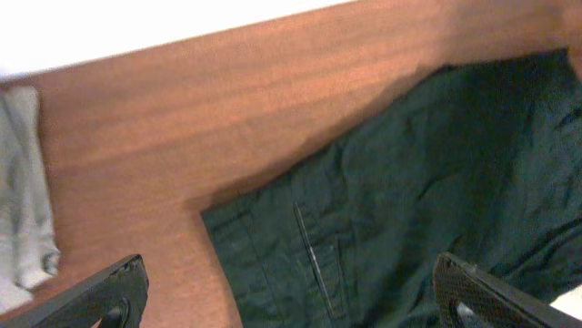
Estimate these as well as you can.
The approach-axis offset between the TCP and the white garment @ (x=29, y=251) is 0.18 meters.
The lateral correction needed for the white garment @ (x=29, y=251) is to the left.
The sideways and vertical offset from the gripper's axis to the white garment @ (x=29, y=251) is 0.29 meters to the left and 0.16 meters down.
